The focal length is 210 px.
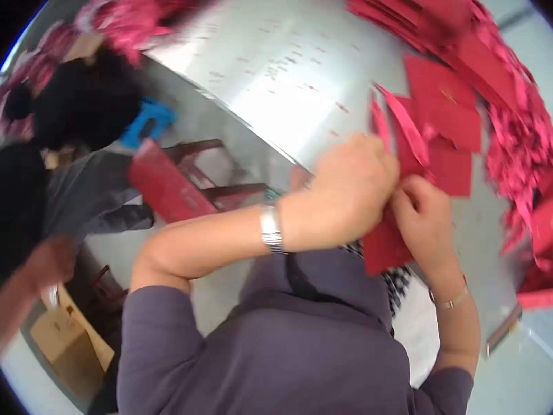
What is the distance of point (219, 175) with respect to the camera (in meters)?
0.948

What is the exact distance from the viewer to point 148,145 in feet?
1.795

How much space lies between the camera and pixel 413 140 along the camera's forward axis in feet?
0.691

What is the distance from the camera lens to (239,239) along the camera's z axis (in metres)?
0.197

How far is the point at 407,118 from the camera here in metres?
0.210

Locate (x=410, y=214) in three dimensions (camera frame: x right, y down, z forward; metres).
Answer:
(0.138, 0.006, 0.188)

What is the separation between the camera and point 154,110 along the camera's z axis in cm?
89.0

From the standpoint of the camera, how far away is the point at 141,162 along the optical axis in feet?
1.820

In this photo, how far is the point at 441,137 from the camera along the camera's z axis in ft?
0.695

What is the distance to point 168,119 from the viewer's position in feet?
3.047

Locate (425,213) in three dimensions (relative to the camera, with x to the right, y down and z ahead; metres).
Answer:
(0.153, 0.004, 0.180)

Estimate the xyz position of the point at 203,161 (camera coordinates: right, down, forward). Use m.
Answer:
(-0.348, -0.222, 0.958)
